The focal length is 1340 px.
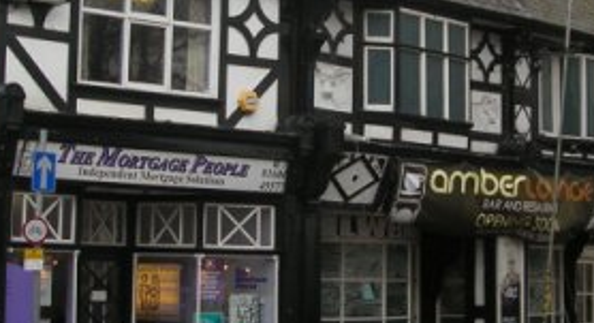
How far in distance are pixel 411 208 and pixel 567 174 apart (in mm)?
4281

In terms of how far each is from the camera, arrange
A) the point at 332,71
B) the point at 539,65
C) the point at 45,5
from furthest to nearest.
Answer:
the point at 539,65
the point at 332,71
the point at 45,5

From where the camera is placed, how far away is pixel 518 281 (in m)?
22.6

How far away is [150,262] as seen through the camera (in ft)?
60.2

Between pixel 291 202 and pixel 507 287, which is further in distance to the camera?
pixel 507 287

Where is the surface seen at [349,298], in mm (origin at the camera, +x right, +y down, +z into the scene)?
(813, 2134, 20969)

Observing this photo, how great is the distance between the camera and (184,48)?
59.0 ft

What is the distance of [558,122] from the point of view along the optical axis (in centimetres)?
2339

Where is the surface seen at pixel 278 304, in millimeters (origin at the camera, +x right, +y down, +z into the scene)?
(-252, 1968, 18432)

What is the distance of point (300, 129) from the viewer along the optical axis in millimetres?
18469

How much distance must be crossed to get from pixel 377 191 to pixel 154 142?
422cm

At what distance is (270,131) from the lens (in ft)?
60.4

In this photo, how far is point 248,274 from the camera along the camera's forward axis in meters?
18.5

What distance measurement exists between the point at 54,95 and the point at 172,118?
1.73 m

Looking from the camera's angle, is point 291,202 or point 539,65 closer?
point 291,202

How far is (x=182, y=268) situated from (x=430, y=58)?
5415mm

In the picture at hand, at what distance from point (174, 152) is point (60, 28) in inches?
84.9

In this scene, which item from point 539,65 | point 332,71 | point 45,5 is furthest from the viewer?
point 539,65

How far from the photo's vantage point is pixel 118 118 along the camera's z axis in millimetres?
16691

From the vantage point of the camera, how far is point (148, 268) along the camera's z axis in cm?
1839

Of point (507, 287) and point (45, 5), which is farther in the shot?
point (507, 287)

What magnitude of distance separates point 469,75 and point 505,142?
4.36ft

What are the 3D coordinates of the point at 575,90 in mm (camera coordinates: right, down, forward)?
(4929, -1250, 23900)
